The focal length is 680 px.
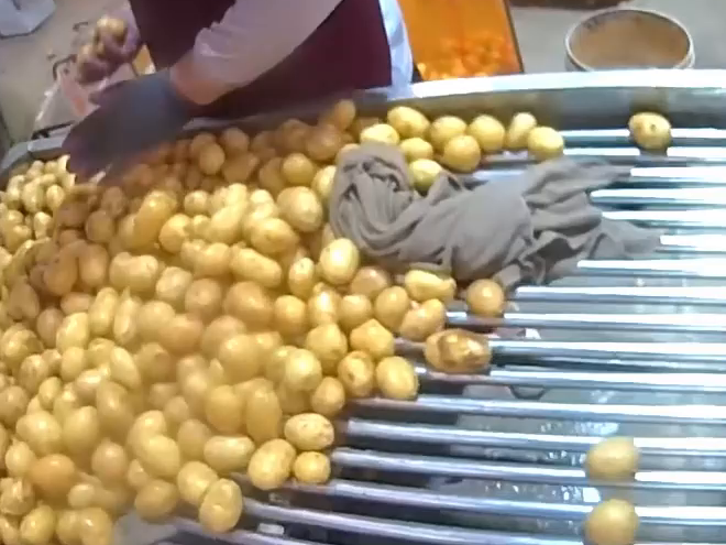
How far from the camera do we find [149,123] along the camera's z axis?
0.718 meters

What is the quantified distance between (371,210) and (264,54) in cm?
20.9

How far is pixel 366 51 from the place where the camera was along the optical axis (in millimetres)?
778

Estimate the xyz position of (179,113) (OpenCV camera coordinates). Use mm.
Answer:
(-210, -176, 728)

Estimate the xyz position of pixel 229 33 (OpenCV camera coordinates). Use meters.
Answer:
(-0.144, -0.242, 0.658)

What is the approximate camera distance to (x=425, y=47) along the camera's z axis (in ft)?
5.272

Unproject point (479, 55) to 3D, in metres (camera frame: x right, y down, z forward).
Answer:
(0.271, -0.540, 1.607)

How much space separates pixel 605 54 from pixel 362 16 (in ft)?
3.067

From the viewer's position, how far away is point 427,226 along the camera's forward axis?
0.598m

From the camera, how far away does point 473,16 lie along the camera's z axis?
1446 millimetres

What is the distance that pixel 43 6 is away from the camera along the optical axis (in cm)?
333.3

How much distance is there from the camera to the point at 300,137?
2.353ft

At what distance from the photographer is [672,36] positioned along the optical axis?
145.9 cm

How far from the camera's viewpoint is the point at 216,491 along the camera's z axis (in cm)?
55.0
